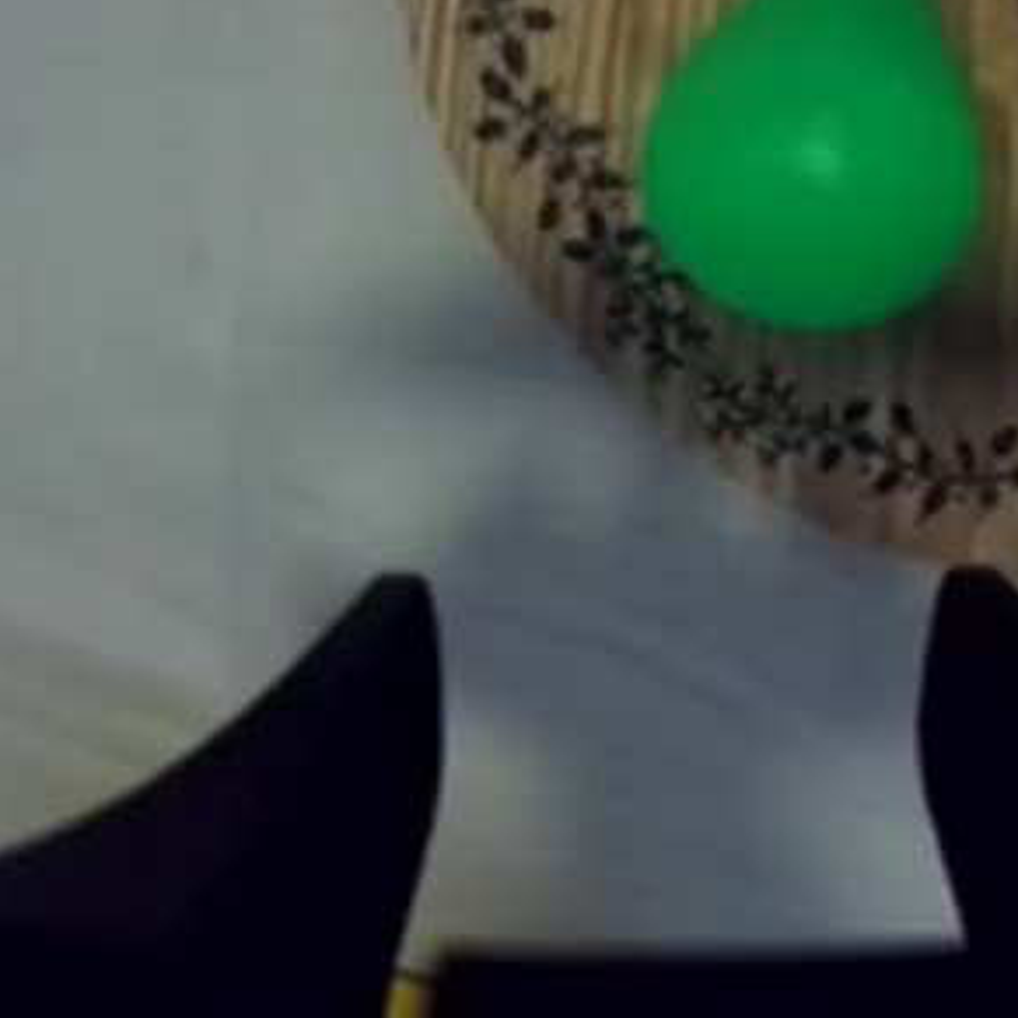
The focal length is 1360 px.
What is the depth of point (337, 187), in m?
0.332
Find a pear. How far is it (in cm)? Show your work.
Pixel: (813, 138)
Opposite edges: (641, 180), (967, 85)
Apparent span = √((967 - 641)² + (180 - 85)²) = 340 px
Real span ≈ 6.7 cm
Depth = focal length · real span / apparent span = 1360 · 6.7 / 340 = 26.8 cm
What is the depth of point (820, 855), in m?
0.352
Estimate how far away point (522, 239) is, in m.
0.313
